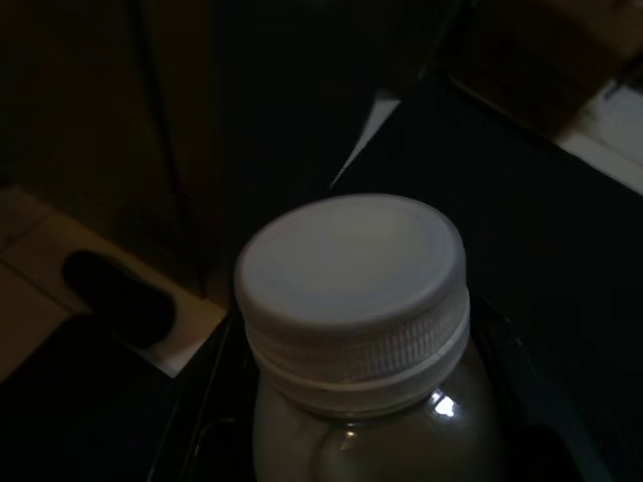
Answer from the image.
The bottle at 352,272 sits 6.3 cm from the camera.
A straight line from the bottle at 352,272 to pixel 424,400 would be 2.5 cm long.
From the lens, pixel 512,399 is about 6.4 cm away.
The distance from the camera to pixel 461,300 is 6.3 cm.
